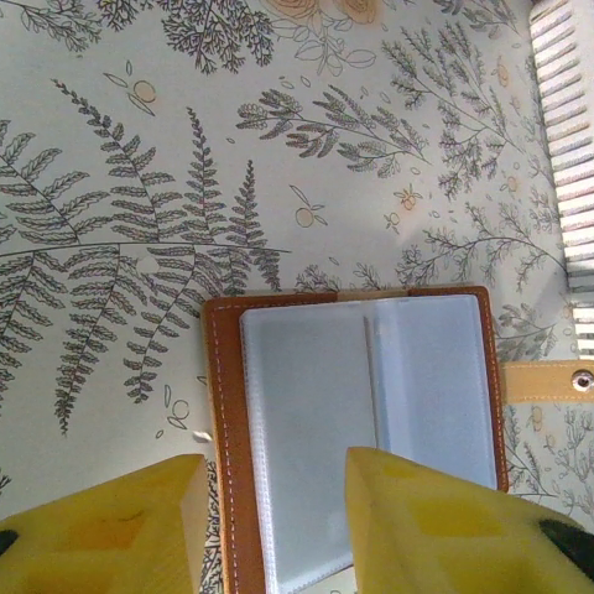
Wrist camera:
Compared with the tray located at [579, 162], is the gripper farther left? Reply YES or NO.
Answer:
YES.
If we want the gripper farther from the snap, do we nudge it right or left?
Answer:
Left.
To get to the snap, does the tray located at [579, 162] need to travel up or down in the frame?
Answer:
Down.
